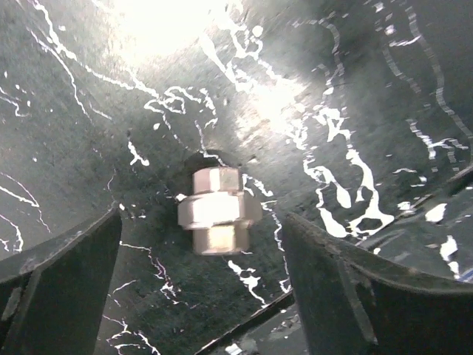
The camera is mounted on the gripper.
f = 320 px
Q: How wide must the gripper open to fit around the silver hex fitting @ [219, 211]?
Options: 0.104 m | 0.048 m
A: 0.048 m
